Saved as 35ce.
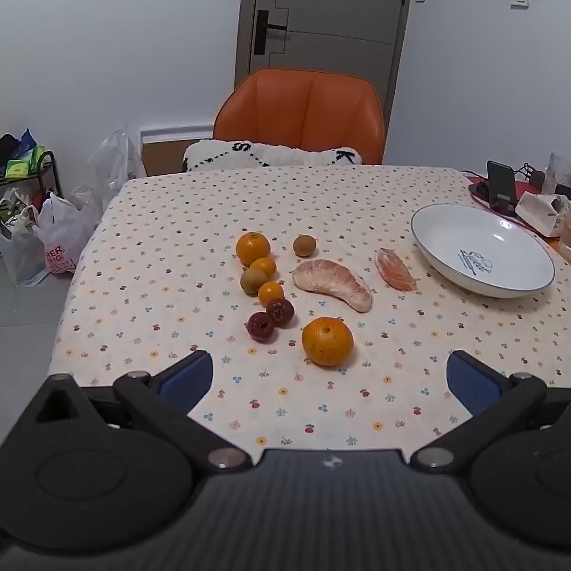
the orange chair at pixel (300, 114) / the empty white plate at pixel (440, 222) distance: 63.2 cm
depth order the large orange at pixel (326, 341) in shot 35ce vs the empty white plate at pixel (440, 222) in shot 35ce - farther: the empty white plate
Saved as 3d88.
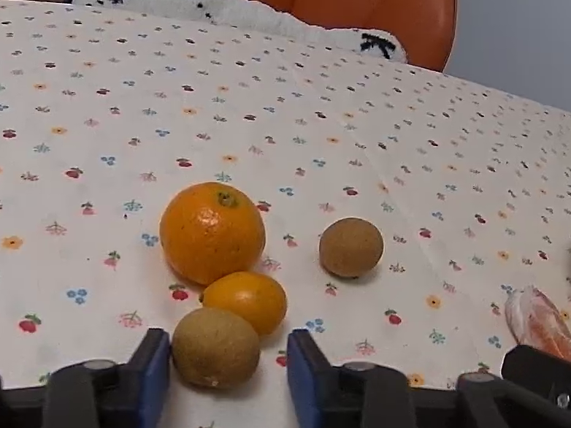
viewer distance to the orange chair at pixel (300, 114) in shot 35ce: 94.4 cm
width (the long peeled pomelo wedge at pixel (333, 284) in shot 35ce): 3.7 cm
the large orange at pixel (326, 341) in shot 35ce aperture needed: 4.4 cm
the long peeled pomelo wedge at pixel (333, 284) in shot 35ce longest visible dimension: 8.7 cm
